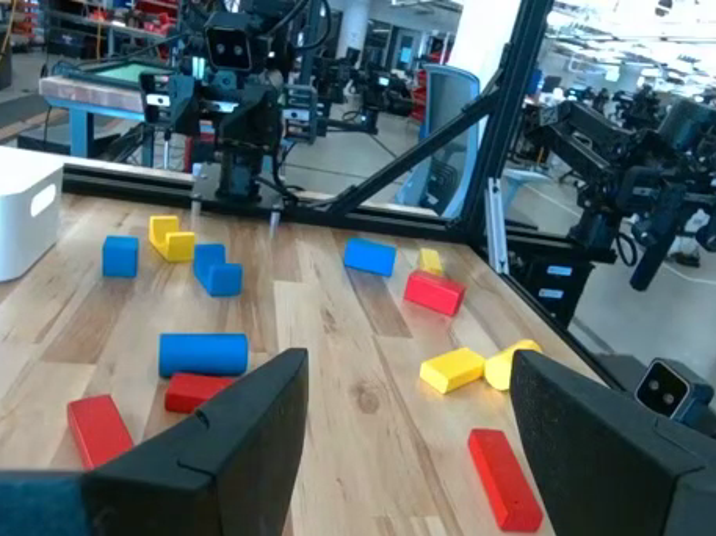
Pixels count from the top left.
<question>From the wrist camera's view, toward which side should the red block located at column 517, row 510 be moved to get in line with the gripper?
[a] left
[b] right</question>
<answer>a</answer>
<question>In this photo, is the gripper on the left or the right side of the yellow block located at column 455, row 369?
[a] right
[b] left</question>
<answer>b</answer>
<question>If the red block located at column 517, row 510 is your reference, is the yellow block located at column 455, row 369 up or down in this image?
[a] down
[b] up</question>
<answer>b</answer>
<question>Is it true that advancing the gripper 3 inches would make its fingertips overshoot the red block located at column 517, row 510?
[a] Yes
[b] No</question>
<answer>b</answer>
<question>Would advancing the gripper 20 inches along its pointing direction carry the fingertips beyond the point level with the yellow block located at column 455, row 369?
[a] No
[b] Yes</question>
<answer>b</answer>
